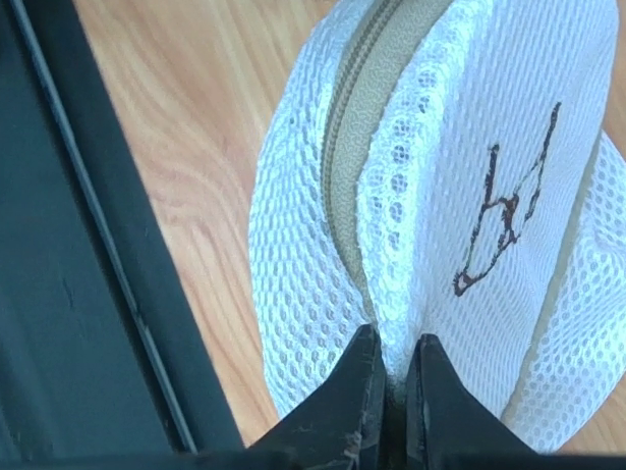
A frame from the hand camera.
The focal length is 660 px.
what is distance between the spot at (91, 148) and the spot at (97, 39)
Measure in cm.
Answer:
4.8
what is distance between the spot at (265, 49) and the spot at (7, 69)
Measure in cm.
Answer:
11.4
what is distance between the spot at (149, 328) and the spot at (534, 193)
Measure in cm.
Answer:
19.2
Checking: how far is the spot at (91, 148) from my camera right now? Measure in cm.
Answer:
30.7
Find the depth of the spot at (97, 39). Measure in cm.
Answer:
30.8
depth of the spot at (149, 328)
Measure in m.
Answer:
0.296
